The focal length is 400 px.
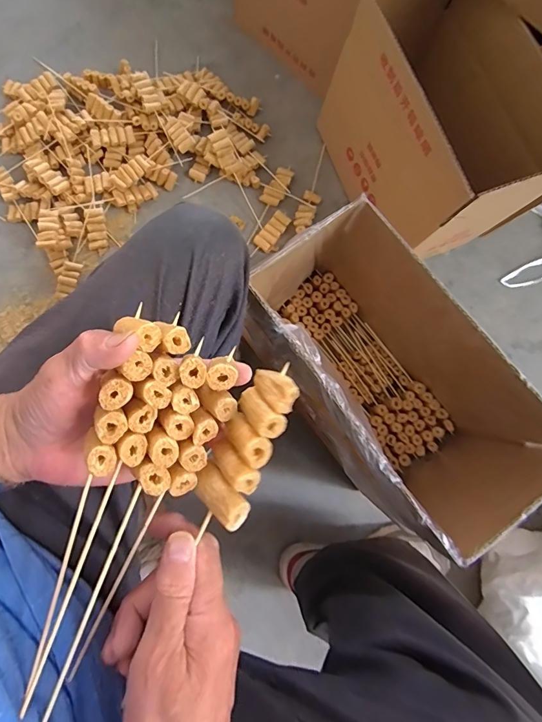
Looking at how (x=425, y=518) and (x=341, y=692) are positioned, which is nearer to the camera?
(x=341, y=692)

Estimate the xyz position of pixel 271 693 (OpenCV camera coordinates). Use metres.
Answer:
(-0.006, 0.251, 0.364)

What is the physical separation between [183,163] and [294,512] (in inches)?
28.45

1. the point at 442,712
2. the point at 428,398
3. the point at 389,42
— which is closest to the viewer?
the point at 442,712

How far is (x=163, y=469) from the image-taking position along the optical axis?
0.248 m

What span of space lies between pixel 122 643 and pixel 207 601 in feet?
0.203

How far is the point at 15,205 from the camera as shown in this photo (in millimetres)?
742

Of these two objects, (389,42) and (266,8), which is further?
(266,8)

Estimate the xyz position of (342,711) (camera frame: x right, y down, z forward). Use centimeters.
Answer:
(4.5, 24.3, 34.4)

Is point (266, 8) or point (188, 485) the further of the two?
point (266, 8)

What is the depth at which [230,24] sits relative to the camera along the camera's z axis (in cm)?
84.0

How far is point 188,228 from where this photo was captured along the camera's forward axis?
0.347m

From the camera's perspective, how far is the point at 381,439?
2.365 ft

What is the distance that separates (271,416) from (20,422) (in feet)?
0.520

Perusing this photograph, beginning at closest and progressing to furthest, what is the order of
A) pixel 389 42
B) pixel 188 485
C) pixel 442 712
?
pixel 188 485 < pixel 442 712 < pixel 389 42

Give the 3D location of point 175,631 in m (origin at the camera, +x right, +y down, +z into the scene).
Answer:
(-0.056, 0.144, 0.245)

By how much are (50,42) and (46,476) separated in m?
1.081

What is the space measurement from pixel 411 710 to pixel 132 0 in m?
1.282

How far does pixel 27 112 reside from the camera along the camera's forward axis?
28.48 inches

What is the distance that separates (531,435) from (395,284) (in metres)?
0.250

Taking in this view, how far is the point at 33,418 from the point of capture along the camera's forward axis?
24.6cm

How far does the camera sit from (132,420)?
0.782ft

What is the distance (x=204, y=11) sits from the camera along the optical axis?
0.845 metres
